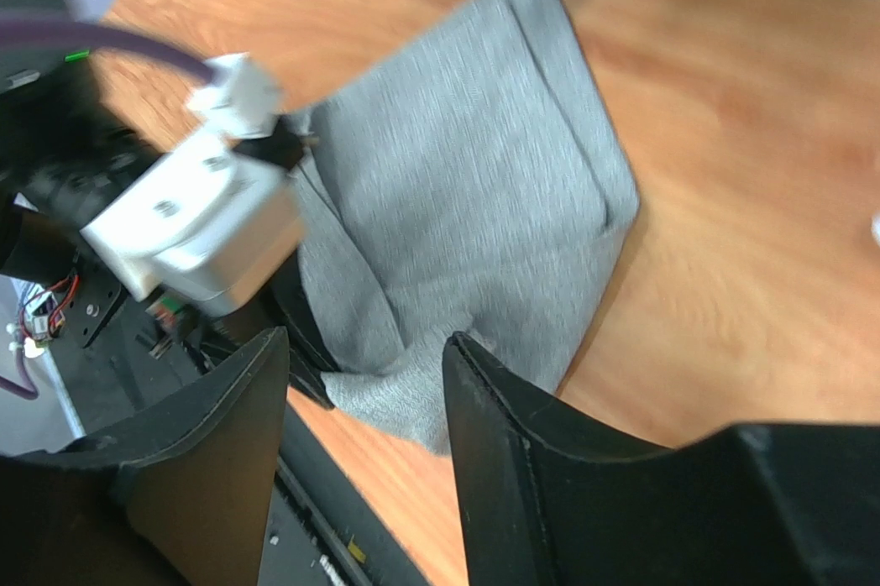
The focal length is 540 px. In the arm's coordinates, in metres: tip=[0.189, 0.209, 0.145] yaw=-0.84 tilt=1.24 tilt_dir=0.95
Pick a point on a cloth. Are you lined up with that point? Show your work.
Cloth: at (466, 185)
Going straight down, the gripper lands at: (520, 386)
Gap right in the picture ≈ -0.021 m
Gap up in the picture ≈ 0.113 m
Picture right, in the arm's axes = (cos(yaw), sin(yaw)) = (cos(-0.84), sin(-0.84)) = (0.667, -0.745)
Picture up, in the arm's axes = (-sin(yaw), cos(yaw)) = (0.745, 0.667)
Move = gap right × picture right + gap up × picture up = -0.021 × (0.667, -0.745) + 0.113 × (0.745, 0.667) = (0.070, 0.091) m
Goal = tip + move = (0.189, 0.209) + (0.070, 0.091) = (0.259, 0.300) m
Distance to move = √(0.070² + 0.091²) = 0.115 m
Lined up (within 0.02 m)? 0.115 ≥ 0.02, so no
